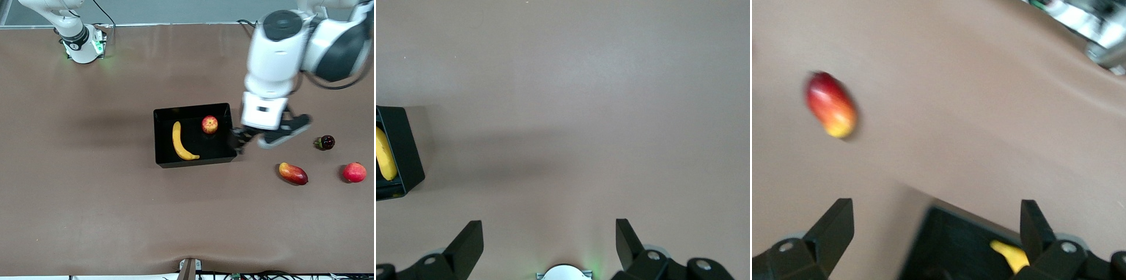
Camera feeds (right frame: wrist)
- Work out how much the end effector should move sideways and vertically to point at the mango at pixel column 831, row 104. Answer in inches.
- left 7.9 in; up 1.5 in
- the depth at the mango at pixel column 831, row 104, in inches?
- 19.1 in
